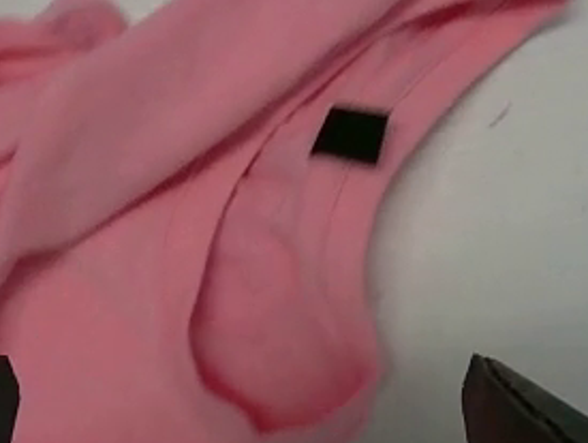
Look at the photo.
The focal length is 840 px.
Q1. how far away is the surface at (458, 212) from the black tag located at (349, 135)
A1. 0.055 m

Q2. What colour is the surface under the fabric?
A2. White or pale grey

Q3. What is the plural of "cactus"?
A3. Cacti or cactuses

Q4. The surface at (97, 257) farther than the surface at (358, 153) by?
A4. 0.038 m

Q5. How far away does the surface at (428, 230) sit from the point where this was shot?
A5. 0.278 m

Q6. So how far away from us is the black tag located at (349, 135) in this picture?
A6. 0.245 m

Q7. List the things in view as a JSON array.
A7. ["pink garment", "black square patch", "white surface", "dark gripper tips"]

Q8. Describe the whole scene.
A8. A pink piece of clothing lies loosely folded on a pale surface, with a small black square on the fabric near its edge. Dark gripper tips show at the lower left and right edges of the photo. The picture is slightly blurry.

